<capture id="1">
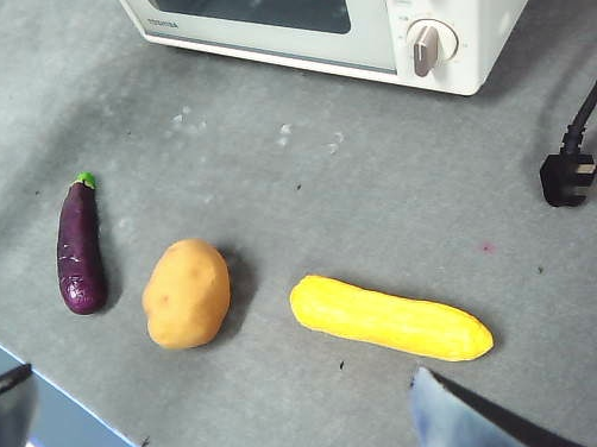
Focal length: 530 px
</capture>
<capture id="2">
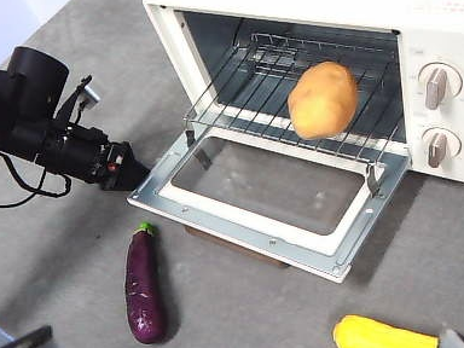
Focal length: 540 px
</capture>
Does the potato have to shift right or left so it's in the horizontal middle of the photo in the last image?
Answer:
left
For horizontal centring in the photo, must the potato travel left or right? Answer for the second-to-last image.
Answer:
right
